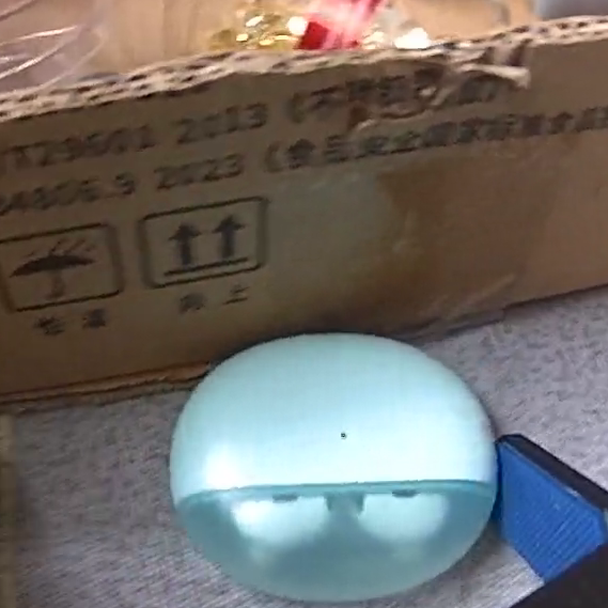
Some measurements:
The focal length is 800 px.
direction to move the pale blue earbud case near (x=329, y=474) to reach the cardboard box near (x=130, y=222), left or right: left
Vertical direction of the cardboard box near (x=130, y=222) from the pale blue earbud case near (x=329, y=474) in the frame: up
